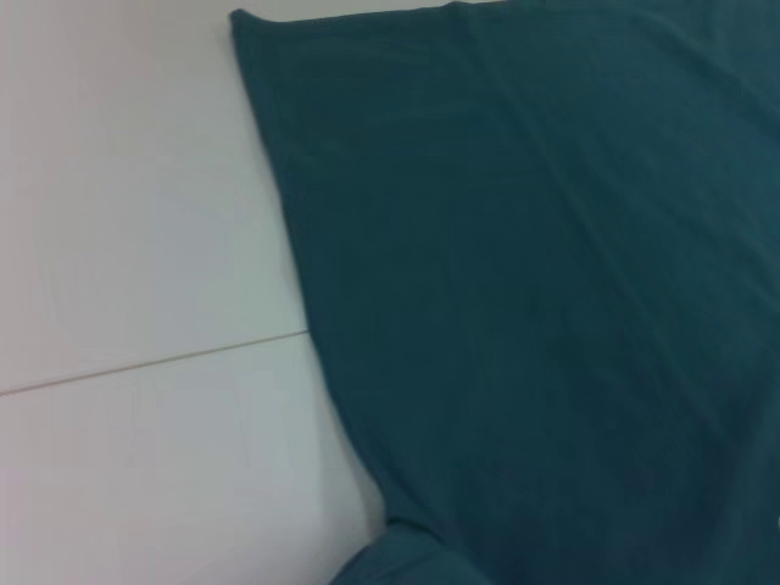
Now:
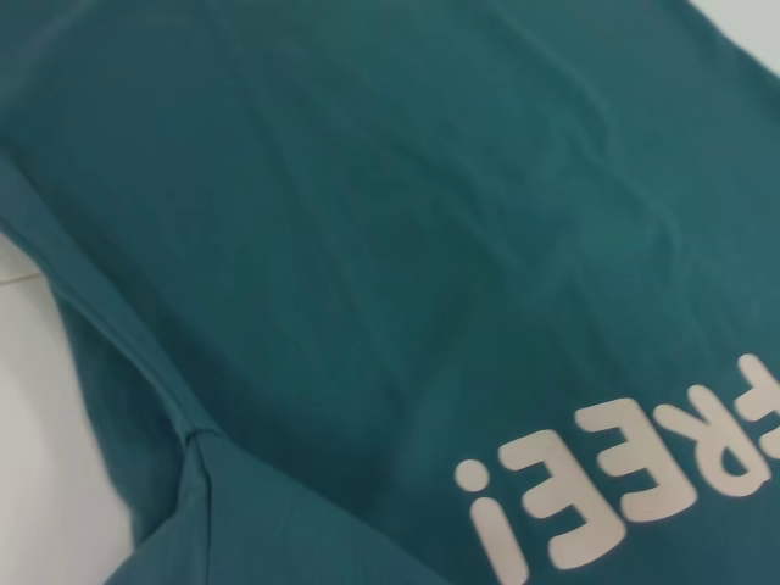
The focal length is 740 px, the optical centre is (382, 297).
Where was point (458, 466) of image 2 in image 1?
out of view
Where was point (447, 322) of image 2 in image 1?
[763, 379]
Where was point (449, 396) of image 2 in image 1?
[772, 447]
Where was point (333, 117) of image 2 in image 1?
[630, 189]
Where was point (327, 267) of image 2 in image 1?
[642, 320]
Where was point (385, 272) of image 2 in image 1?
[697, 329]
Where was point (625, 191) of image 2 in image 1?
out of view
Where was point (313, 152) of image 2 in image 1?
[617, 219]
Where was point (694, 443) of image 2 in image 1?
out of view
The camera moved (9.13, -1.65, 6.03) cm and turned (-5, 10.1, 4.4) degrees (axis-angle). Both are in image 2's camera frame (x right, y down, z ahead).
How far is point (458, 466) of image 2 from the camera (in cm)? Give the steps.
Match in image 1: out of view, so can't triangulate
Depth: about 30.0 cm
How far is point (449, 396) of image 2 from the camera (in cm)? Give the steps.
Match in image 1: (772, 447)
Lens distortion: small
Without the rotation = (772, 447) rotated by (5, -10.1, -4.4) degrees = (622, 349)
Parallax in x = 622 - 449 = 173 px
Pixels from centre = 622 - 382 = 240 px
Depth = (focal length * move right - pixels from centre * move ahead) / parallax = (740 * 9.13 - 240 * 6.03) / 173 = (6756.2 - 1447.2) / 173 = 5309 / 173 = 30.7 cm
